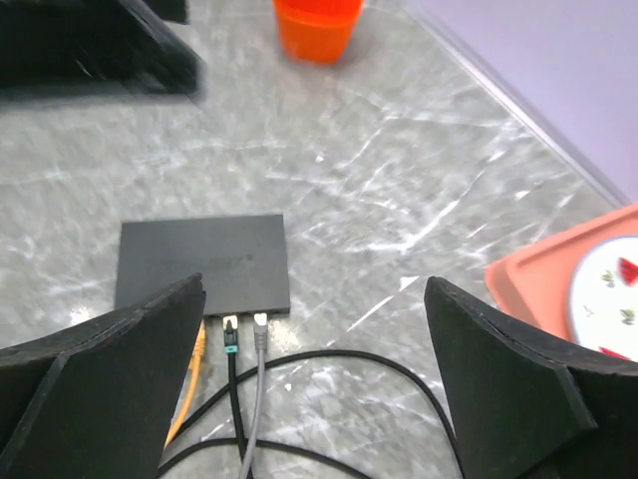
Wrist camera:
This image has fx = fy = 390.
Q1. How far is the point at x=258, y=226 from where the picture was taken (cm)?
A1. Approximately 39.8 cm

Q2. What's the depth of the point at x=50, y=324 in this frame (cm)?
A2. Approximately 36.1 cm

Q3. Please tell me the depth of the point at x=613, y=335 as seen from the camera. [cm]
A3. Approximately 39.5 cm

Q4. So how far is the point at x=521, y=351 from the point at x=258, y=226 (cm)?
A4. Approximately 34.0 cm

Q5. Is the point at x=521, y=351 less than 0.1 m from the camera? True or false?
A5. True

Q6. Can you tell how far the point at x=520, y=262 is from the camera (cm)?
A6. Approximately 41.2 cm

